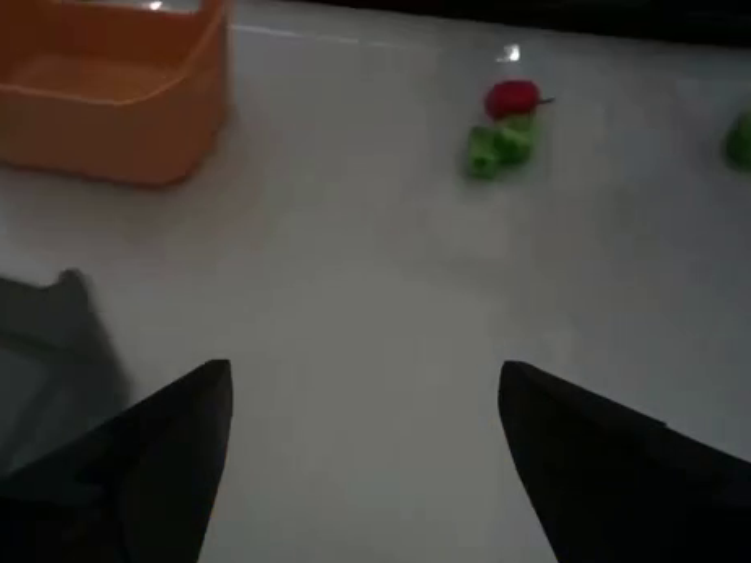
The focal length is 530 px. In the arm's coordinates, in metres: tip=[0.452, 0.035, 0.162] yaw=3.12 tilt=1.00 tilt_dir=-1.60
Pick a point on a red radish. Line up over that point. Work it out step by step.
Red radish: at (511, 100)
Where the gripper would land: (349, 562)
Gap right in the image ~ 0.124 m
Gap up in the image ~ 0.292 m
Image right, in the arm's axes = (cos(yaw), sin(yaw)) = (cos(3.12), sin(3.12)) = (-1.000, 0.022)
Image up, in the arm's axes = (-sin(yaw), cos(yaw)) = (-0.022, -1.000)
Move = gap right * image right + gap up * image up = 0.124 * (-1.000, 0.022) + 0.292 * (-0.022, -1.000) = (-0.130, -0.289) m
Goal = tip + move = (0.452, 0.035) + (-0.130, -0.289) = (0.322, -0.254) m
Length of the move = sqrt((-0.130)**2 + (-0.289)**2) = 0.317 m
Lined up to begin with (within 0.02 m)? 0.317 >= 0.02, so no
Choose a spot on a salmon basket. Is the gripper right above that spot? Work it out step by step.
Salmon basket: at (124, 74)
Where the gripper would land: (349, 562)
Gap right in the image ~ -0.172 m
Gap up in the image ~ 0.348 m
Image right, in the arm's axes = (cos(yaw), sin(yaw)) = (cos(3.12), sin(3.12)) = (-1.000, 0.022)
Image up, in the arm's axes = (-sin(yaw), cos(yaw)) = (-0.022, -1.000)
Move = gap right * image right + gap up * image up = -0.172 * (-1.000, 0.022) + 0.348 * (-0.022, -1.000) = (0.164, -0.352) m
Goal = tip + move = (0.452, 0.035) + (0.164, -0.352) = (0.616, -0.317) m
Length of the move = sqrt(0.164**2 + (-0.352)**2) = 0.388 m
Lined up (within 0.02 m)? 0.388 >= 0.02, so no
